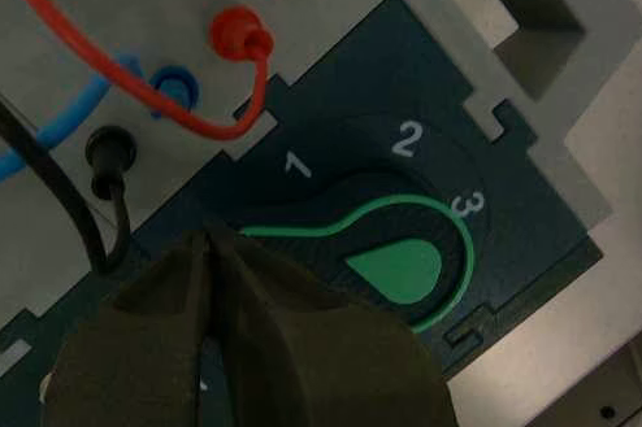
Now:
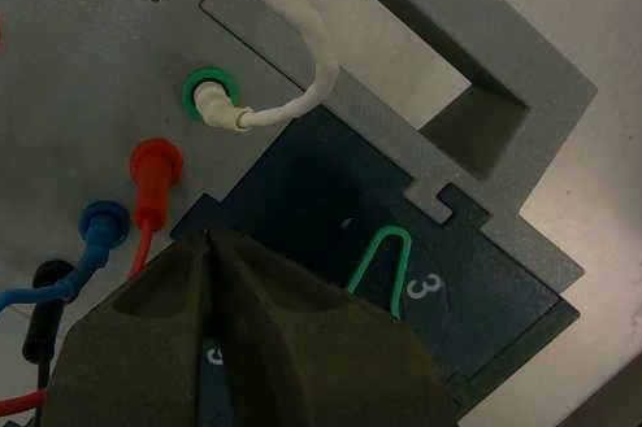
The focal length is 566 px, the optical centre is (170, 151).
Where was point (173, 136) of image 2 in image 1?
[258, 6]
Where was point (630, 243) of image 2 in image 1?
[613, 242]
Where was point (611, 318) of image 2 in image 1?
[587, 317]
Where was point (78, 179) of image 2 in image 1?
[154, 39]
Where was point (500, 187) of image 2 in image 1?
[551, 110]
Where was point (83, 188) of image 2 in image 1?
[158, 50]
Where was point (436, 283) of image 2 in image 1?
[478, 203]
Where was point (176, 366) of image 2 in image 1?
on the gripper
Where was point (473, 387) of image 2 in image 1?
[496, 321]
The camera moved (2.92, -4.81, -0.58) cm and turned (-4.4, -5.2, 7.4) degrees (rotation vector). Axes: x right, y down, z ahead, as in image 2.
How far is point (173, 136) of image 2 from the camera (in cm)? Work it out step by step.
In image 1: (258, 6)
Lens distortion: small
Without the rotation = (258, 6) rotated by (4.4, 5.2, -7.4) degrees = (291, -58)
Shift in y = -58 - 136 = -194 px
Pixels from centre = -58 - 151 = -209 px
Depth = (focal length * move down - pixels from centre * move ahead) / shift = (566 * (-4.81) - (-209) * (-0.58)) / (-194) = (-2722.46 - 121.22) / (-194) = -2843.68 / (-194) = 14.7 cm
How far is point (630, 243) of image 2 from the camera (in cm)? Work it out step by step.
In image 1: (613, 242)
Lens distortion: too large to triangulate
Depth by eye ~ 25.8 cm
